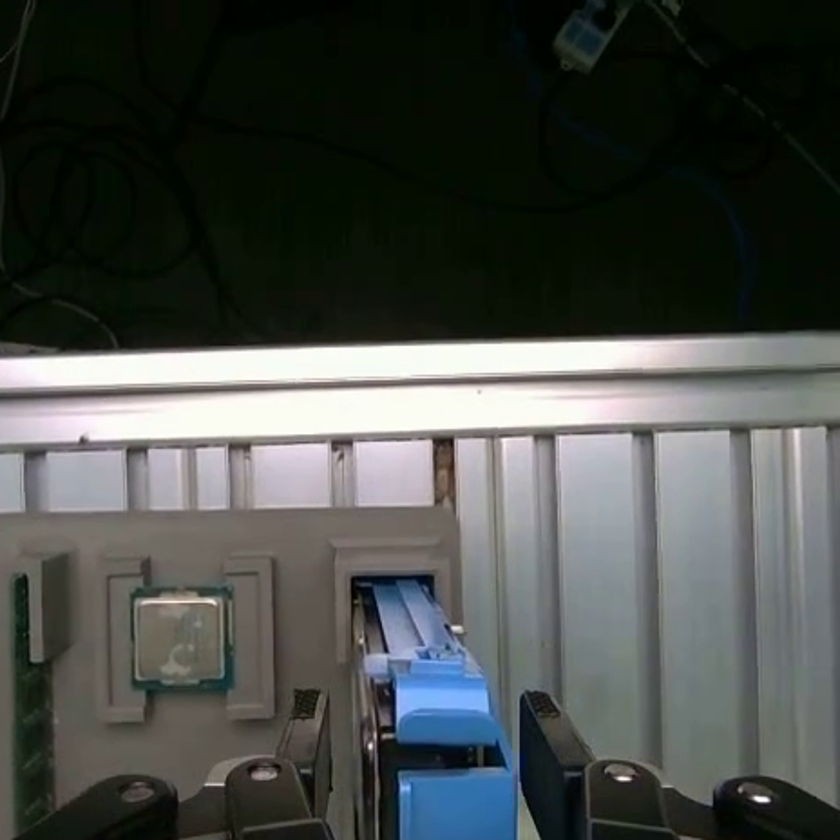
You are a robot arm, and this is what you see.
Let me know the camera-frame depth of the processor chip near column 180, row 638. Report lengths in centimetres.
Somewhere near 25.4 cm.
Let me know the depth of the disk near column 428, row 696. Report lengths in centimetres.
Somewhere near 12.7 cm.
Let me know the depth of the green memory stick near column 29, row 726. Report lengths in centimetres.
Somewhere near 24.8 cm.
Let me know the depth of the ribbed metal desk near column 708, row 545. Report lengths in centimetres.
Somewhere near 28.1 cm.
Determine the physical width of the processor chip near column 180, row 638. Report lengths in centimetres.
I'd say 3.6 cm.
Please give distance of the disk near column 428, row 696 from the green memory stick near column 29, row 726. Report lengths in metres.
0.186 m or so.
